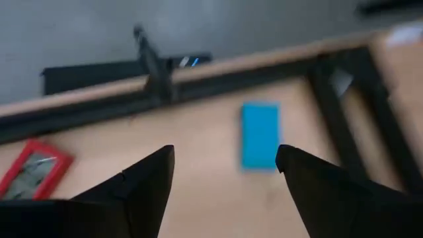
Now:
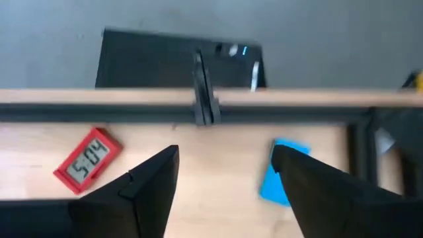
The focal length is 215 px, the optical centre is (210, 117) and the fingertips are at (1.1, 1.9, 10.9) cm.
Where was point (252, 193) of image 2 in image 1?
[233, 163]
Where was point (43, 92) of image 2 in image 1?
out of view
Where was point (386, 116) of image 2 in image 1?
[334, 60]
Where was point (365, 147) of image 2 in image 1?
[327, 91]
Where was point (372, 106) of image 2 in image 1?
[319, 54]
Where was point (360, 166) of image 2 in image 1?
[329, 111]
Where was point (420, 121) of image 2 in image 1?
[362, 59]
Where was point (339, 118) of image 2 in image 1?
[296, 70]
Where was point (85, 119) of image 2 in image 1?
[18, 134]
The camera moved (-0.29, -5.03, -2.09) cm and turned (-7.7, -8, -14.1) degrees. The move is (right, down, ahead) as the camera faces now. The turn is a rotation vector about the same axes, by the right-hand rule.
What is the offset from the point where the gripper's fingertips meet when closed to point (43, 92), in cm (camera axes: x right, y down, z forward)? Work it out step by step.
Match in image 1: out of view, so can't triangulate
Depth by eye ≈ 22.9 cm
Right of the camera ≈ -18.0 cm
Down from the camera ≈ -2.7 cm
Offset = (right, down, depth) - fingertips = (-18.0, -2.7, 22.9) - (1.1, 1.9, 10.9) = (-19.1, -4.6, 12.0) cm
Is that point where the fingertips would close? no
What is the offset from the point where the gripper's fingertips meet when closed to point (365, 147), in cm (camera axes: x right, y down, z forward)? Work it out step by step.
Match in image 1: (327, 91)
Lens distortion: small
With the camera's turn undone = (327, 91) rotated by (7.7, 8, 14.1) degrees = (379, 94)
Parallax in y = 94 - 147 = -53 px
Pixels from centre = 94 - 117 = -23 px
Depth = (focal length · move down - pixels from centre · move ahead) / parallax = (215 · (-5.03) - (-23) · (-2.09)) / (-53) = (-1081.45 - 48.07) / (-53) = -1129.52 / (-53) = 21.3 cm
Right of the camera = (x - centre x) · depth / focal length = (365 - 210) · 21.3 / 215 = 15.4 cm
Down from the camera = (y - centre y) · depth / focal length = (147 - 117) · 21.3 / 215 = 3.0 cm
Offset = (right, down, depth) - fingertips = (15.4, 3.0, 21.3) - (1.1, 1.9, 10.9) = (14.3, 1.1, 10.4) cm
Is that point where the fingertips would close? no
